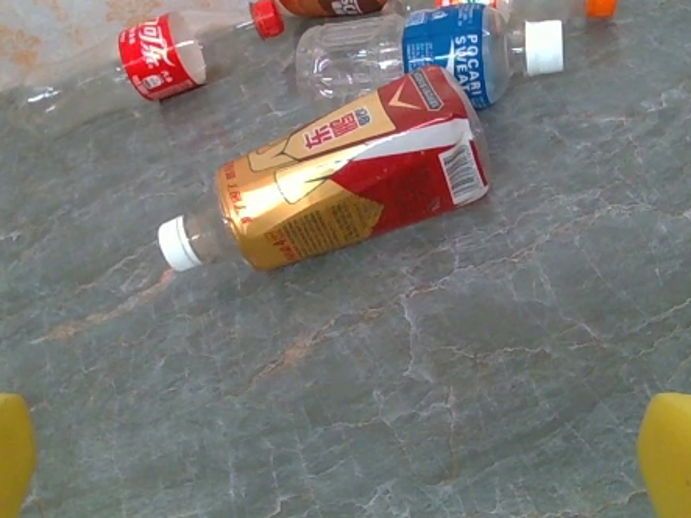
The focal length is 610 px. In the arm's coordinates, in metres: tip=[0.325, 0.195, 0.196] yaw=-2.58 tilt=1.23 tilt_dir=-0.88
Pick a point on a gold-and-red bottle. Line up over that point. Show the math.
Gold-and-red bottle: pixel (343, 183)
Spot straight below the gripper: below the picture
Gap right in the picture ≈ -0.040 m
Gap up in the picture ≈ 0.178 m
Picture right, in the arm's axes = (cos(yaw), sin(yaw)) = (cos(-2.58), sin(-2.58)) = (-0.846, -0.533)
Picture up, in the arm's axes = (-sin(yaw), cos(yaw)) = (0.533, -0.846)
Move = gap right · picture right + gap up · picture up = -0.040 · (-0.846, -0.533) + 0.178 · (0.533, -0.846) = (0.129, -0.129) m
Goal = tip + move = (0.325, 0.195) + (0.129, -0.129) = (0.454, 0.066) m
Distance to move = √(0.129² + (-0.129)²) = 0.182 m
Already lined up (within 0.02 m)? 0.182 ≥ 0.02, so no
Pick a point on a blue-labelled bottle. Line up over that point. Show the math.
Blue-labelled bottle: pixel (453, 55)
Spot straight below the gripper: below the picture
Gap right in the picture ≈ 0.027 m
Gap up in the picture ≈ 0.257 m
Picture right, in the arm's axes = (cos(yaw), sin(yaw)) = (cos(-2.58), sin(-2.58)) = (-0.846, -0.533)
Picture up, in the arm's axes = (-sin(yaw), cos(yaw)) = (0.533, -0.846)
Move = gap right · picture right + gap up · picture up = 0.027 · (-0.846, -0.533) + 0.257 · (0.533, -0.846) = (0.114, -0.232) m
Goal = tip + move = (0.325, 0.195) + (0.114, -0.232) = (0.439, -0.037) m
Distance to move = √(0.114² + (-0.232)²) = 0.258 m
Already lined up (within 0.02 m)? 0.258 ≥ 0.02, so no
